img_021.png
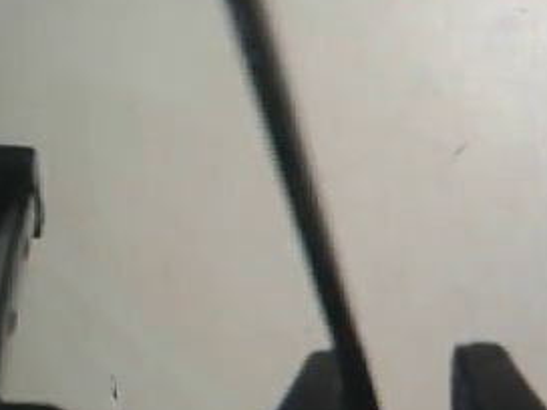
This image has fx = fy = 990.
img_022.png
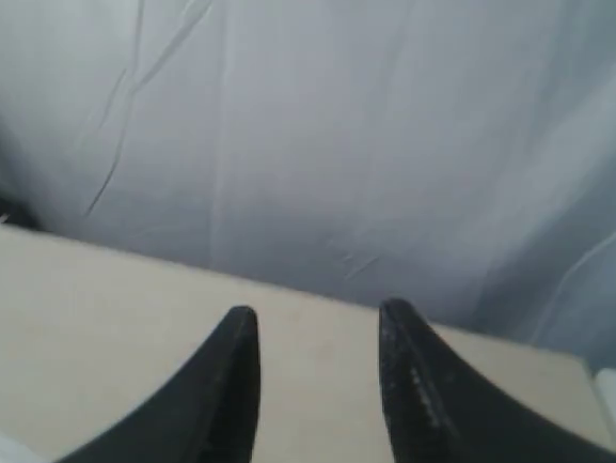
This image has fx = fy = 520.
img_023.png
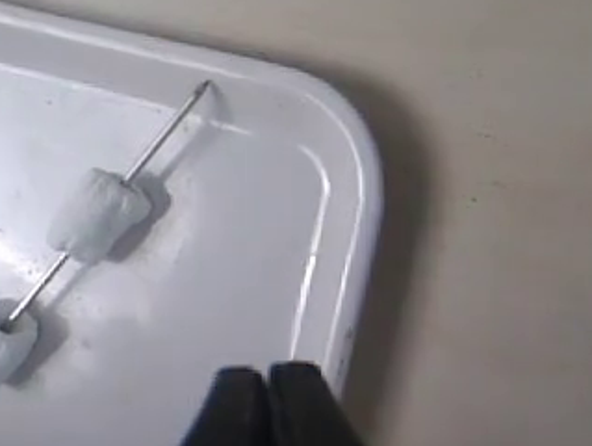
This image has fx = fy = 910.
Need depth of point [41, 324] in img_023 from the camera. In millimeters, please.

279 millimeters

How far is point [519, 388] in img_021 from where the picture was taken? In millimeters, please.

102 millimeters

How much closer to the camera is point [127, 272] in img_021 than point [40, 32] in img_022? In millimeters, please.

330 millimeters

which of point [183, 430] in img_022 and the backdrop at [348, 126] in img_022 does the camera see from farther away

The backdrop at [348, 126] in img_022

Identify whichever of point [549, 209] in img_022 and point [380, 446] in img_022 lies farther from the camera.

Point [549, 209] in img_022

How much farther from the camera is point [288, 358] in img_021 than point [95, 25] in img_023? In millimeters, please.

90 millimeters

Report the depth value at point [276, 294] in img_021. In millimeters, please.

357 millimeters

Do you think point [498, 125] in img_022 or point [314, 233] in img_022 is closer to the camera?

Point [498, 125] in img_022

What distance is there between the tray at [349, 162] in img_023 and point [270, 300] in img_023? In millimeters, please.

45 millimeters

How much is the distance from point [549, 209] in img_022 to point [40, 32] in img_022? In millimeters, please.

817 millimeters

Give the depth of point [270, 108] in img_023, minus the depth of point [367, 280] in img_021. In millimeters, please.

-66 millimeters

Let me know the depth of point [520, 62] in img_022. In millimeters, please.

678 millimeters

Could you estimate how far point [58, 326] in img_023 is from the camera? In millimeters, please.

276 millimeters

